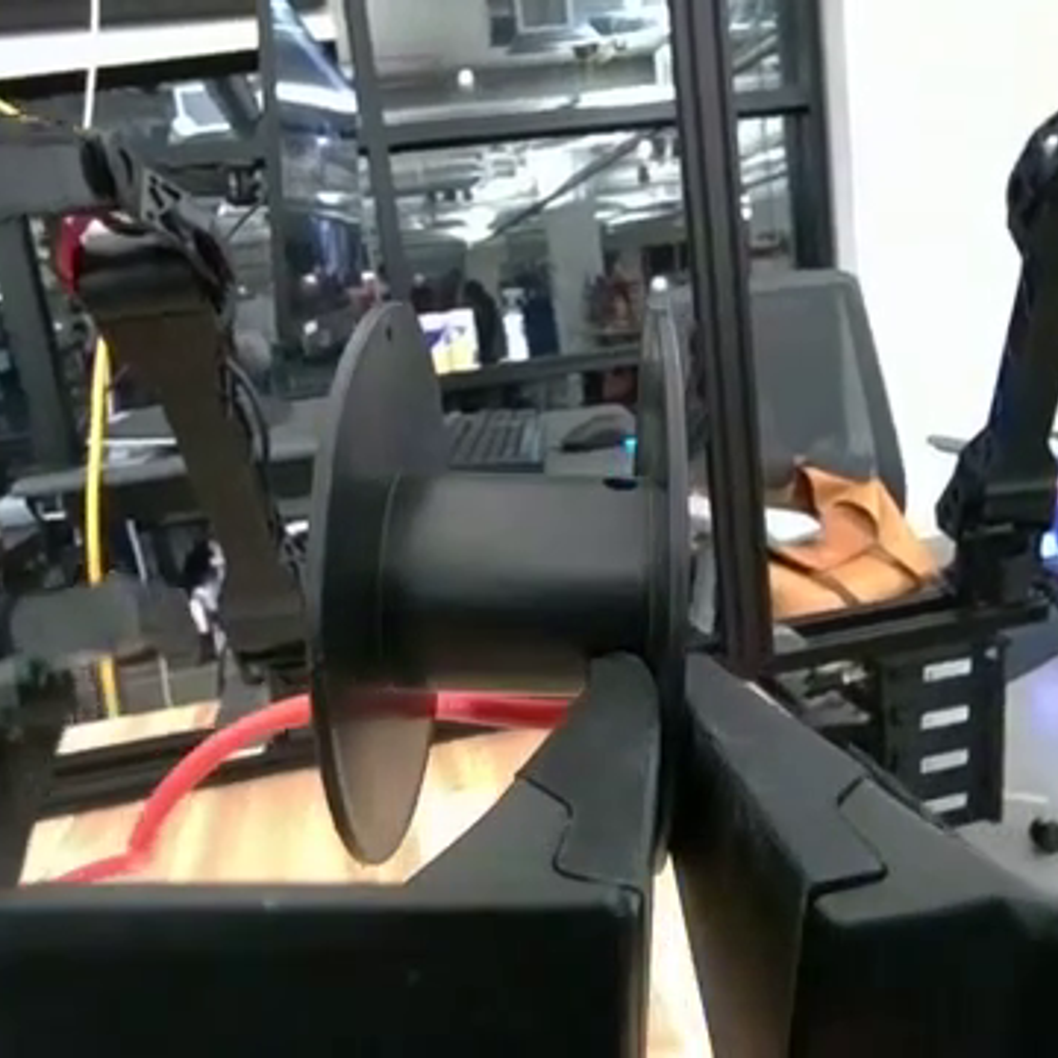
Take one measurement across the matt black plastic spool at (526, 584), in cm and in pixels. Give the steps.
True size ≈ 4.1 cm
Edge pixels: (310, 584), (686, 584)
Apparent size = 686 − 310 = 376 px
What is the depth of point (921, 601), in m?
0.87
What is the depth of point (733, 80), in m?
0.71
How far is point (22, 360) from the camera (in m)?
1.14
